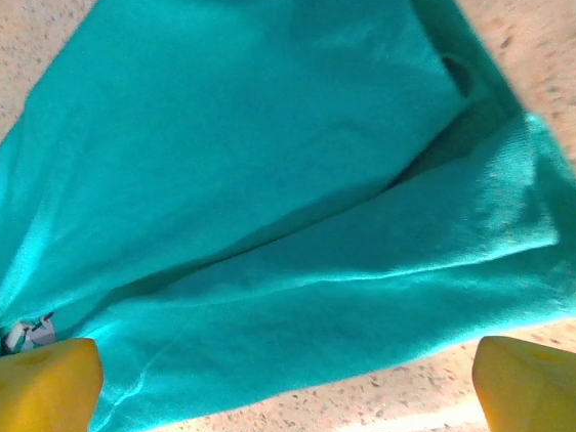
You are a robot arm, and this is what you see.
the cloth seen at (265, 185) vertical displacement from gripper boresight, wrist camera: Up 0.7 cm
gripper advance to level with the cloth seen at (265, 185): 8.6 cm
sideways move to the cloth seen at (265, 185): Left 0.8 cm
